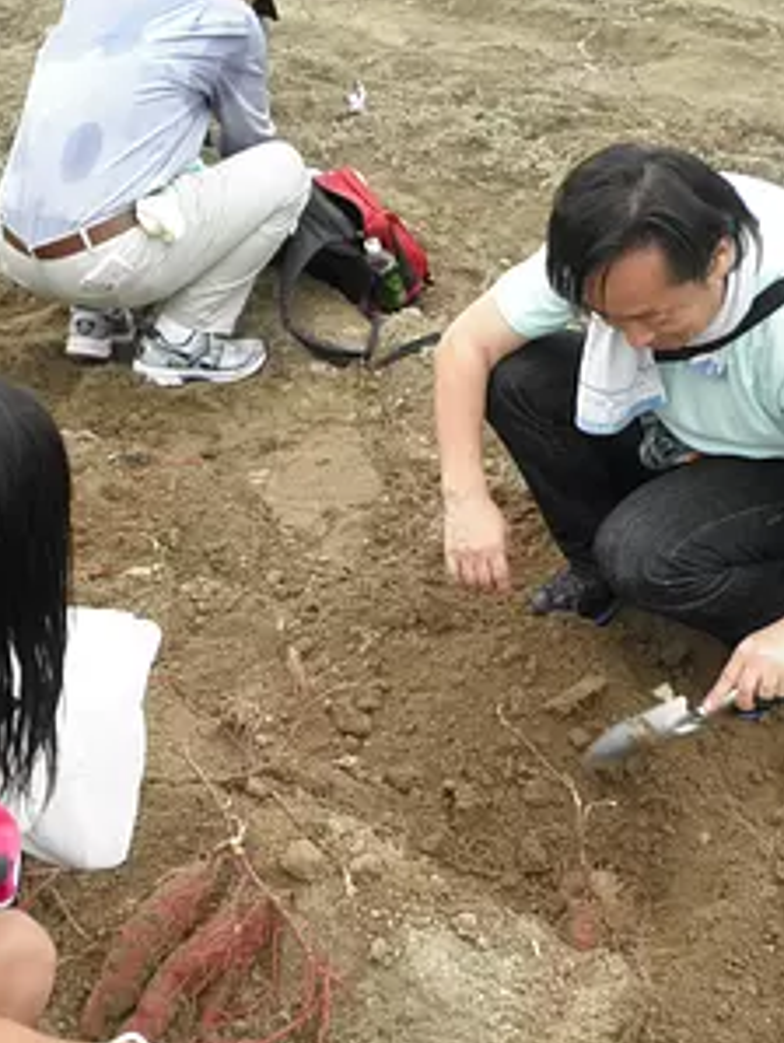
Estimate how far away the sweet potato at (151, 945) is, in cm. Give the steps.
Edge pixels: (218, 856), (79, 1030)
True size: about 32.9 cm
Apparent size = sqrt((218 - 79)^2 + (1030 - 856)^2) = 223 px
Focal length: about 1460 px
Distance = focal length * true size / apparent size = 1460 * 32.9 / 223 = 215.4 cm
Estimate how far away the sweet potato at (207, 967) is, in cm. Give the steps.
Edge pixels: (130, 1029), (274, 898)
True size: about 28.2 cm
Apparent size = sqrt((274 - 130)^2 + (1029 - 898)^2) = 195 px
Distance = focal length * true size / apparent size = 1460 * 28.2 / 195 = 211.1 cm
